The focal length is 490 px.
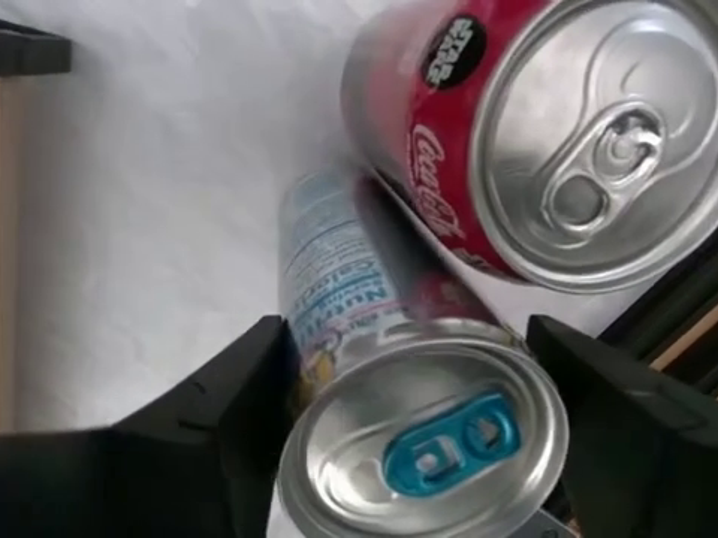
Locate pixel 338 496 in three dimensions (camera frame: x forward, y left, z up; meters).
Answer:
(0.086, 0.004, -0.041)

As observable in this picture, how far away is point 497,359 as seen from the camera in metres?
0.082

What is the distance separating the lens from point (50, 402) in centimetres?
21.0

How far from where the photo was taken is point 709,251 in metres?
0.235

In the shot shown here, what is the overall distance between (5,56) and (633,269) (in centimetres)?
15.0

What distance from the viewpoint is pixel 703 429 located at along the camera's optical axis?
64 mm

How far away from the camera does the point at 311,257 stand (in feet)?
0.396

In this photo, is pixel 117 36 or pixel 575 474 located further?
pixel 117 36

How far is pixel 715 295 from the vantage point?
0.236 metres

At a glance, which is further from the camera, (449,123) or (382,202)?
(382,202)

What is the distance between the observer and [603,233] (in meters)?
0.086

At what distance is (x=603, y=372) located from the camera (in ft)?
0.270

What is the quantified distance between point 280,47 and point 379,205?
0.236 ft

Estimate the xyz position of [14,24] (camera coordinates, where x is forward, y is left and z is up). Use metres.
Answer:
(0.158, 0.112, 0.080)

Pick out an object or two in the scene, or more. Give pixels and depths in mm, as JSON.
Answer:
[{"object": "red cola can", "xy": [561, 135], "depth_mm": 78}]

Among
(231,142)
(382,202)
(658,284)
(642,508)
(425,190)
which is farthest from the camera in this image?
(658,284)

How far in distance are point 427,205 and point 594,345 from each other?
4.4cm

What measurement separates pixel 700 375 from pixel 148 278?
27.8 cm
